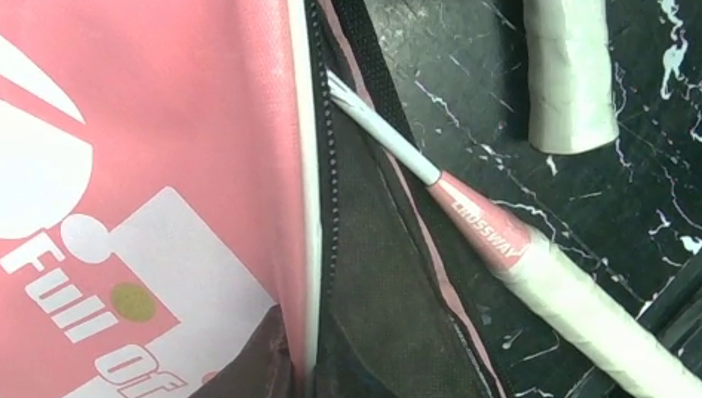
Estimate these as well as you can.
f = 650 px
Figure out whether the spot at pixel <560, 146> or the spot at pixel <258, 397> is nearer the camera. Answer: the spot at pixel <258, 397>
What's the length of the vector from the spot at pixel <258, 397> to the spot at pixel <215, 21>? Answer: 0.119 meters
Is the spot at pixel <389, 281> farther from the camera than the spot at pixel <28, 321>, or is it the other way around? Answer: the spot at pixel <389, 281>
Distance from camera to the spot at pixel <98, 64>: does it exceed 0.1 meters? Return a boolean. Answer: true
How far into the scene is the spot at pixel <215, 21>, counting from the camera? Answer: 0.178 meters
